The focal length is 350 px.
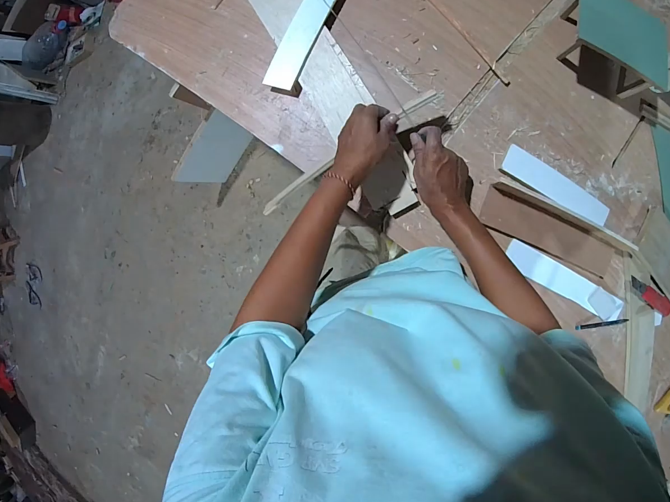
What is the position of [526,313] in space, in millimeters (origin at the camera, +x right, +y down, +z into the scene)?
(211, 68, 338)

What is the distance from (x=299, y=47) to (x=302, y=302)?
0.389m

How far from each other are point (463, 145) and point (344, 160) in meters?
0.203

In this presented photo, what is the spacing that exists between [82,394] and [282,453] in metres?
2.534

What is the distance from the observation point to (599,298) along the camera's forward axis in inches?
18.09

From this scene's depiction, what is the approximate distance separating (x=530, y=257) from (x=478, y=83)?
0.286 metres

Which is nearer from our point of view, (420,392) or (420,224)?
(420,392)

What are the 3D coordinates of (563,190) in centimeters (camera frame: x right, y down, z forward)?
(34.3, -9.9, 43.8)

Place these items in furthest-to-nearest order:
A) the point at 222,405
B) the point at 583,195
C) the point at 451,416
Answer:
the point at 583,195 → the point at 222,405 → the point at 451,416

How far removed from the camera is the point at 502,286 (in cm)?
36.6

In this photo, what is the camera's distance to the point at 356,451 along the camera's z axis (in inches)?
7.51

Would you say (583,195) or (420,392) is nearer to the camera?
(420,392)

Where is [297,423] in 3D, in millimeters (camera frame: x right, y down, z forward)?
(-27, 113, 207)

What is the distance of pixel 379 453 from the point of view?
0.612ft

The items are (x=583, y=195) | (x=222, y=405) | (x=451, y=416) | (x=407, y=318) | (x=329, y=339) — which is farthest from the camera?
(x=583, y=195)

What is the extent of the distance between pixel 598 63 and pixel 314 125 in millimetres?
504

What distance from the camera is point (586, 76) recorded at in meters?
0.412

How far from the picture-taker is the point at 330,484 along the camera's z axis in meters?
0.170

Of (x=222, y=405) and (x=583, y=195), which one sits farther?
(x=583, y=195)

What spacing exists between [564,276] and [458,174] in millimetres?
251

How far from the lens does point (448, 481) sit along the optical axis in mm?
160

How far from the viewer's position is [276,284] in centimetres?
34.8

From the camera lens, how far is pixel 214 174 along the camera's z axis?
139.6cm
